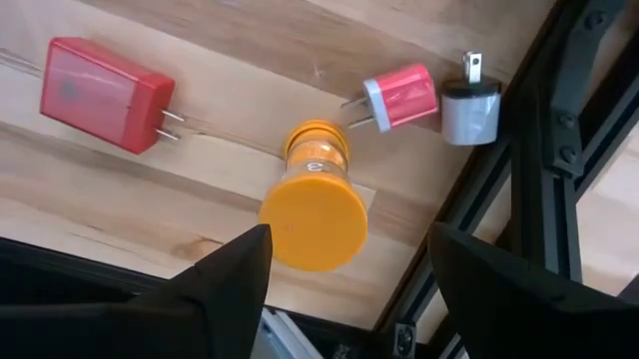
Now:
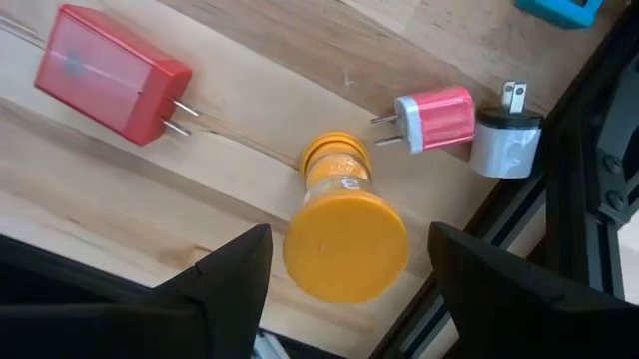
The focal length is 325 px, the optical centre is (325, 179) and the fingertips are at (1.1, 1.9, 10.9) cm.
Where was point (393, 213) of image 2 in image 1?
[350, 190]
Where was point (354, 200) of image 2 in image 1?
[313, 180]
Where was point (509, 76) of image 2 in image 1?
[469, 47]
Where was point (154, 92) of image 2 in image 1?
[141, 105]
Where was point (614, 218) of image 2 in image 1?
[569, 171]
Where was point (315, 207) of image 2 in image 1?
[277, 190]
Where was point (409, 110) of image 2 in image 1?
[372, 92]
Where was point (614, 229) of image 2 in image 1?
[570, 182]
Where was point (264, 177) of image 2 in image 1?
[253, 168]
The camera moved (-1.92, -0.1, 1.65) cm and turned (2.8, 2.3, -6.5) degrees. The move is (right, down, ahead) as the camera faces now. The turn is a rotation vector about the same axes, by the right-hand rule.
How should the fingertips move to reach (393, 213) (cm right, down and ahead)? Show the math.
Same point in image 1: (350, 190)
Lens distortion: small
Without the rotation = (350, 190) rotated by (-2.8, -2.3, 6.5) degrees = (335, 208)
Parallax in x = 335 - 393 = -58 px
Pixels from centre = 335 - 325 = 10 px
Depth = (focal length × move right - pixels from centre × move ahead) / parallax = (325 × (-1.92) - 10 × 1.65) / (-58) = (-624 - 16.5) / (-58) = -640.5 / (-58) = 11.0 cm
Right of the camera = (x - centre x) × depth / focal length = (393 - 325) × 11.0 / 325 = 2.3 cm
Down from the camera = (y - centre y) × depth / focal length = (213 - 179) × 11.0 / 325 = 1.2 cm
From the fingertips = (right, down, depth) - fingertips = (2.3, 1.2, 11.0) - (1.1, 1.9, 10.9) = (1.2, -0.7, 0.1) cm
Between the fingers? yes
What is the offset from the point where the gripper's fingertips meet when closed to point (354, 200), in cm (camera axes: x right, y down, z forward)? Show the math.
Same point in image 1: (313, 180)
Lens distortion: small
Without the rotation = (313, 180) rotated by (-2.8, -2.3, 6.5) degrees = (299, 194)
Parallax in x = 299 - 354 = -55 px
Pixels from centre = 299 - 325 = -26 px
Depth = (focal length × move right - pixels from centre × move ahead) / parallax = (325 × (-1.92) - (-26) × 1.65) / (-55) = (-624 - (-42.9)) / (-55) = -581.1 / (-55) = 10.6 cm
Right of the camera = (x - centre x) × depth / focal length = (354 - 325) × 10.6 / 325 = 0.9 cm
Down from the camera = (y - centre y) × depth / focal length = (200 - 179) × 10.6 / 325 = 0.7 cm
From the fingertips = (right, down, depth) - fingertips = (0.9, 0.7, 10.6) - (1.1, 1.9, 10.9) = (-0.2, -1.2, -0.3) cm
Between the fingers? maybe
